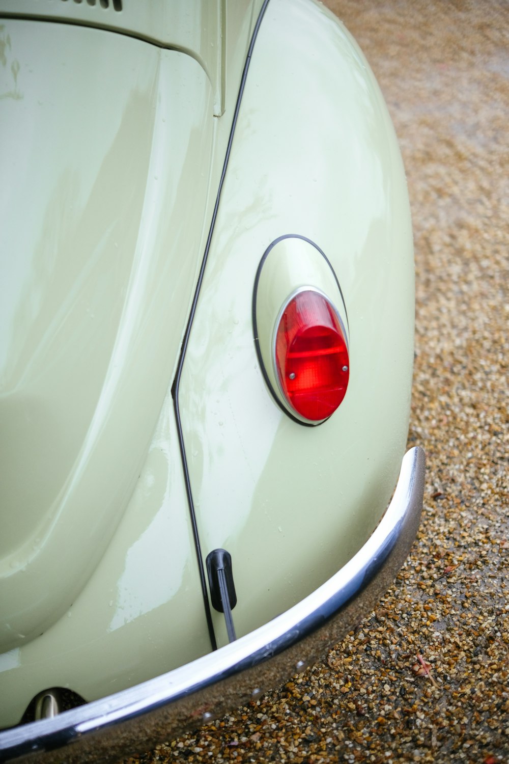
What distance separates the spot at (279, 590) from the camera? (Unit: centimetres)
85.8 cm
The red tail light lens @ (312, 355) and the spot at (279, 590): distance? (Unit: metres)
0.223 m
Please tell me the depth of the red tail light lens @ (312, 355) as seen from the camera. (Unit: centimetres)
83.8 cm
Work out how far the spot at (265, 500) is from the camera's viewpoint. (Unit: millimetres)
849 mm
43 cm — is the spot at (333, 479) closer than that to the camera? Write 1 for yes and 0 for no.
0
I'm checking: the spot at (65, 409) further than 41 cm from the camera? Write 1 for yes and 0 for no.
1
